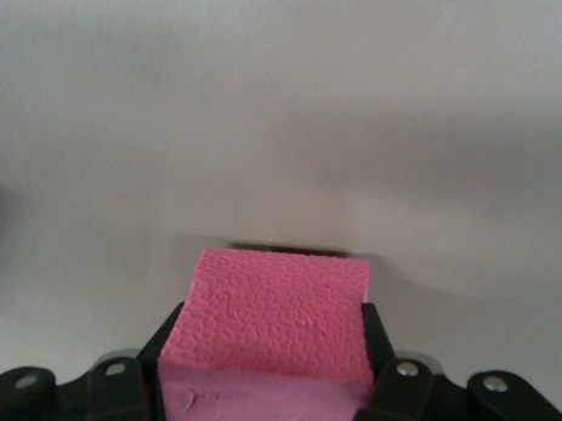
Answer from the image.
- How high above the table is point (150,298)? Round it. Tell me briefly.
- Point (150,298) is 0 cm above the table.
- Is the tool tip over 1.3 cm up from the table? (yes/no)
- Yes.
